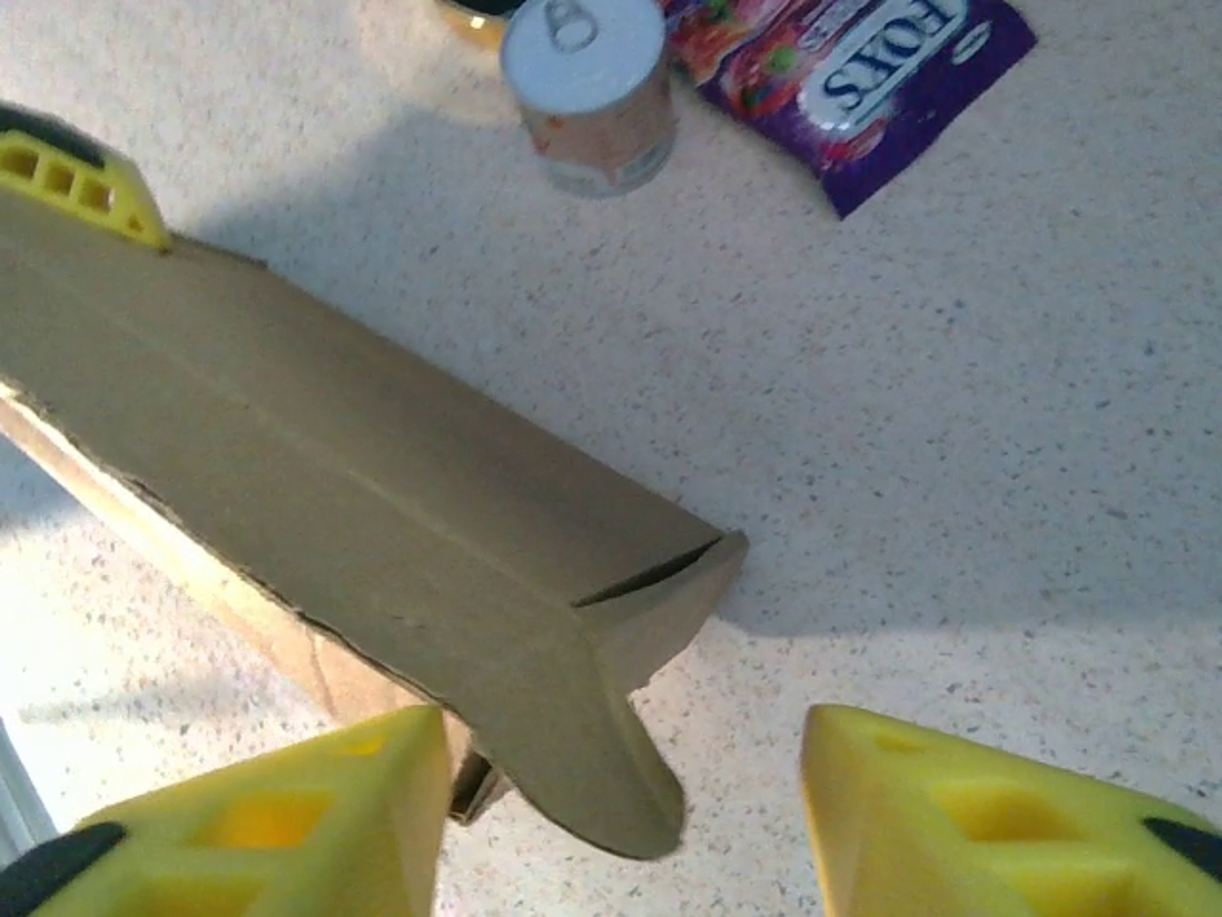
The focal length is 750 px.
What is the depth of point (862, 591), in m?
0.303
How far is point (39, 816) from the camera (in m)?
0.331
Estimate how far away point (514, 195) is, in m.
0.387
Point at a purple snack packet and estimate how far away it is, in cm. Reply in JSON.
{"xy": [850, 85], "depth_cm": 33.7}
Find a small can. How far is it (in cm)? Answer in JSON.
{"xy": [583, 62], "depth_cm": 32.8}
